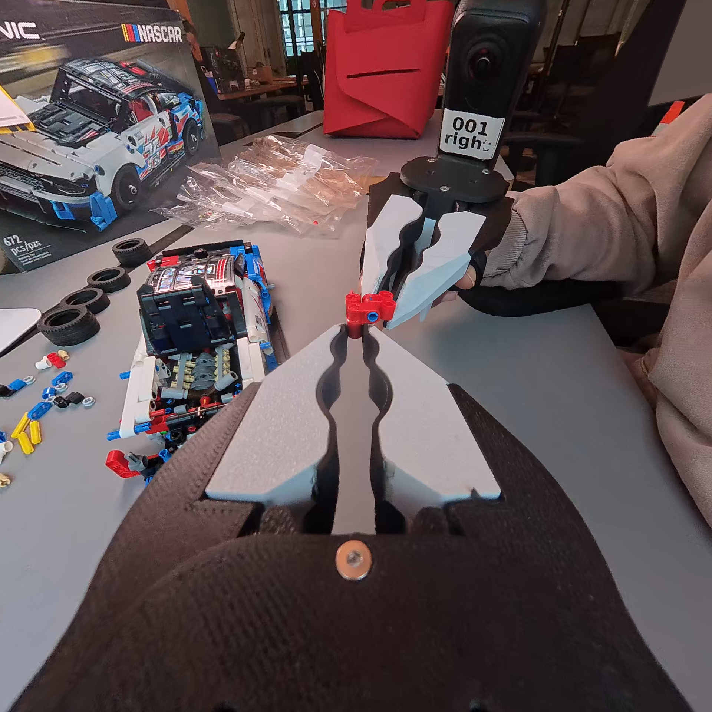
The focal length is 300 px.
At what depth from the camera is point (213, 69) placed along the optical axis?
2327mm

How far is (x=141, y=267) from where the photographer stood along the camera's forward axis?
41.9cm

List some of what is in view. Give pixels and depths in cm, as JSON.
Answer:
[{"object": "red bag", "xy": [385, 73], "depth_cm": 75.3}, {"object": "small red Lego connector assembly", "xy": [369, 306], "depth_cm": 13.8}, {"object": "partly built race car", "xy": [200, 346], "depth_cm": 22.6}, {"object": "grey table", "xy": [501, 404], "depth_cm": 24.0}]

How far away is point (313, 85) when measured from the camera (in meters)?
2.555

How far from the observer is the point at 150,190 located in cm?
51.0

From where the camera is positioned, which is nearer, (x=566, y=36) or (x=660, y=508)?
(x=660, y=508)

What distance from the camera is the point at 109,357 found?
289mm

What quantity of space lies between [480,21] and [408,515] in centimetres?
22.9

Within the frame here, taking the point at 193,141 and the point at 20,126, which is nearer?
the point at 20,126

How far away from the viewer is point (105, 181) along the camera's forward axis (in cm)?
45.4

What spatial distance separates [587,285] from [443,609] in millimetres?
376

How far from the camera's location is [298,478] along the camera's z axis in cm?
6.7

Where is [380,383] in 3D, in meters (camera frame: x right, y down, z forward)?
(0.008, 0.009, 0.100)

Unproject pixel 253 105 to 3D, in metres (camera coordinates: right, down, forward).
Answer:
(-0.426, -1.037, 1.236)

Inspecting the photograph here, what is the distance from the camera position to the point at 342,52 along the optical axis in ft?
2.442

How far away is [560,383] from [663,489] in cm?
9.1

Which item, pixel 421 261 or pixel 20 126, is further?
pixel 20 126

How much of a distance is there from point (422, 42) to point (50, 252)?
0.895 meters
